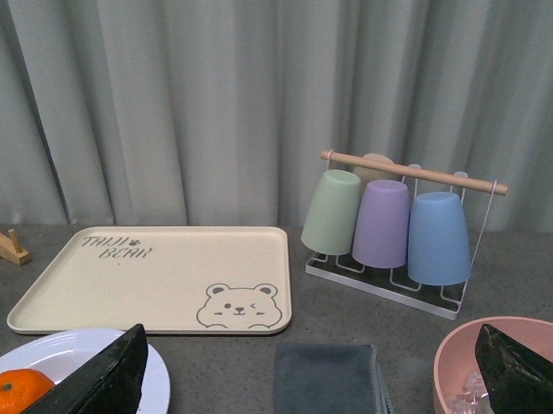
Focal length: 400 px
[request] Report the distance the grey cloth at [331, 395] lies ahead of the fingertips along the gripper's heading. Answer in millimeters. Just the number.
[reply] 215
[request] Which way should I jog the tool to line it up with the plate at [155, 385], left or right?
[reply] left
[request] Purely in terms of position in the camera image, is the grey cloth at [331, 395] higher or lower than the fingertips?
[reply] lower
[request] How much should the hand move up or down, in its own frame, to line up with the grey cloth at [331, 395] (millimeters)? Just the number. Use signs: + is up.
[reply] -287
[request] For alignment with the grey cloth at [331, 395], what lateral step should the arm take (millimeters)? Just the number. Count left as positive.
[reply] -56
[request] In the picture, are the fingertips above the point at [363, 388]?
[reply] yes
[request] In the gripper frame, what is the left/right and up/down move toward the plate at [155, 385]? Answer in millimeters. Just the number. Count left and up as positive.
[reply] [128, -263]
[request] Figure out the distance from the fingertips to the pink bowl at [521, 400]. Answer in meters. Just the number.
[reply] 0.049
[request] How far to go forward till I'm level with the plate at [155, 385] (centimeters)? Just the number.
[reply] 20.7
